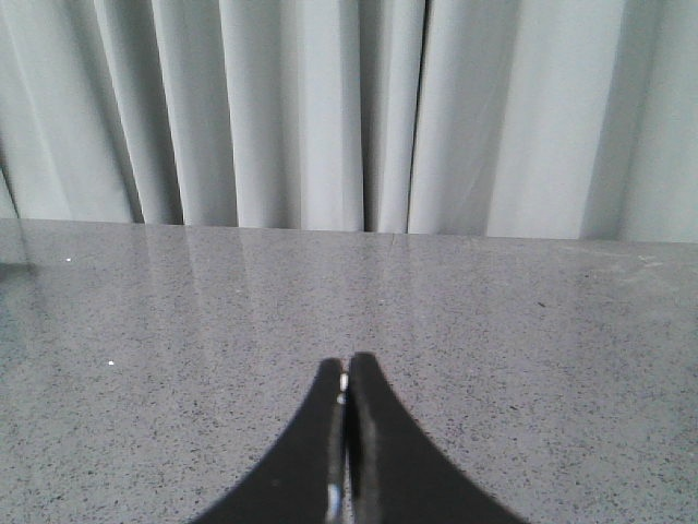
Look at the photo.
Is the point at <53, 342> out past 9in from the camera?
yes
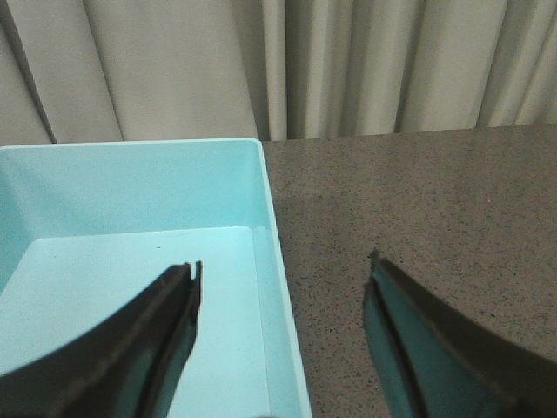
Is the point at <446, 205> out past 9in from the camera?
yes
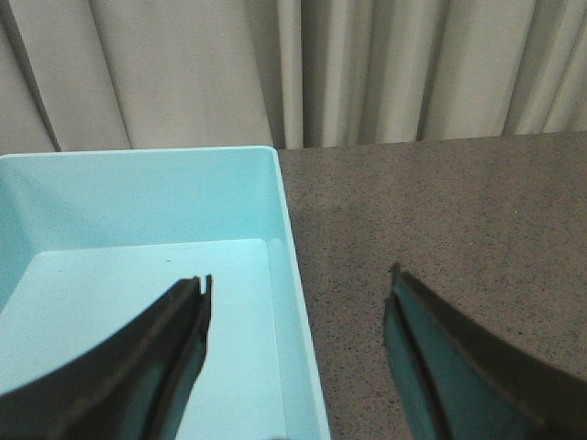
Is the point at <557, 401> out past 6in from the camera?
no
